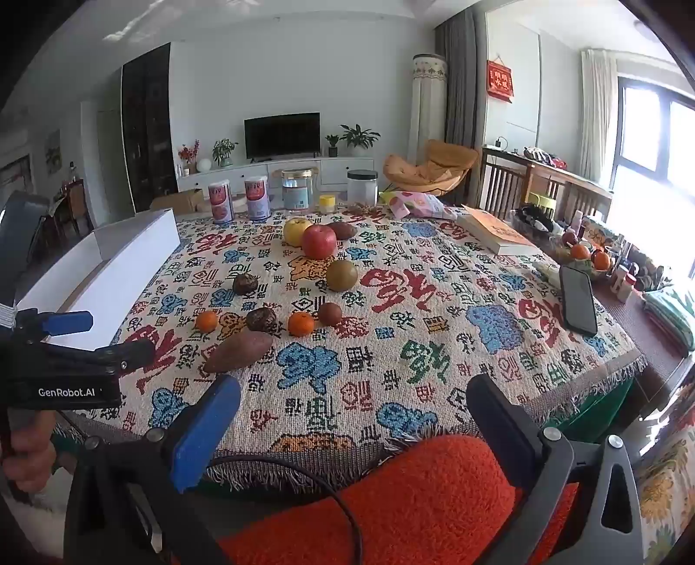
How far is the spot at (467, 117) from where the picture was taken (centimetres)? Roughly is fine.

Estimated at 200 centimetres.

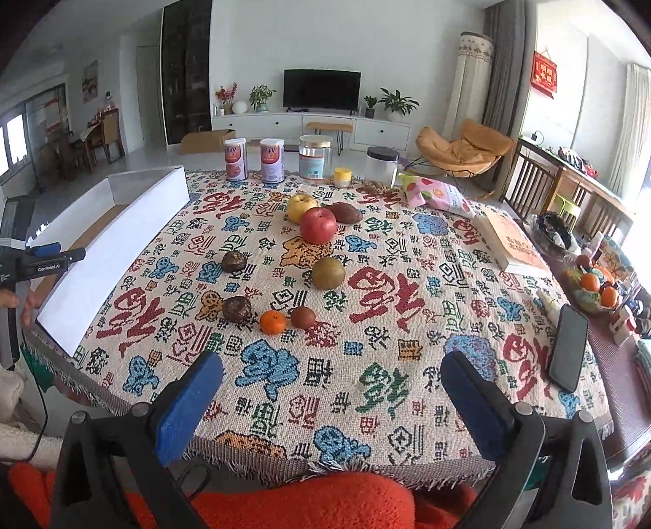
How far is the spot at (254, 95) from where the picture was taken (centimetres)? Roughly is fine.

Estimated at 252 centimetres.

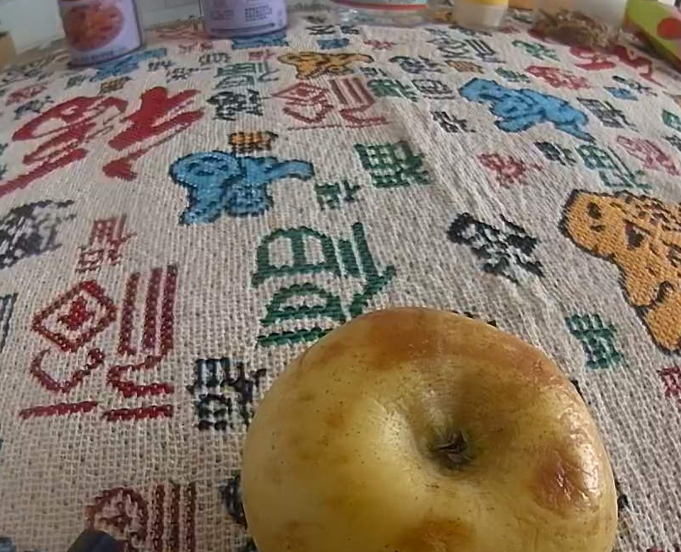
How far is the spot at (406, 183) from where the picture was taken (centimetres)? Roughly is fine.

Estimated at 21 centimetres.

